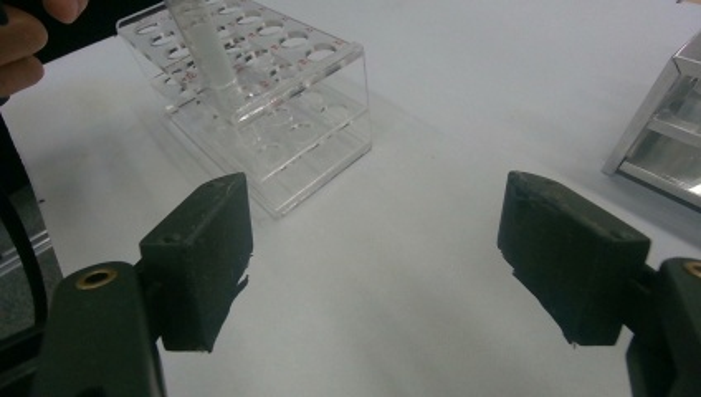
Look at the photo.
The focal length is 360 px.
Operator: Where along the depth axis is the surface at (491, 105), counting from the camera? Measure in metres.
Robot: Around 0.253 metres.
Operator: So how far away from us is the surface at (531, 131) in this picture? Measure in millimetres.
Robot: Around 233 millimetres.
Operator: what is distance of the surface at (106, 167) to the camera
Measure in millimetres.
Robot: Around 258 millimetres.
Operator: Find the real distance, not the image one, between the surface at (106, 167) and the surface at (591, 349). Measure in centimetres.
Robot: Around 30.9 centimetres.
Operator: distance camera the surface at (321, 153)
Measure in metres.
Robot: Around 0.237 metres.
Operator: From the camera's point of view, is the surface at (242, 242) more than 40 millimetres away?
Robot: Yes.
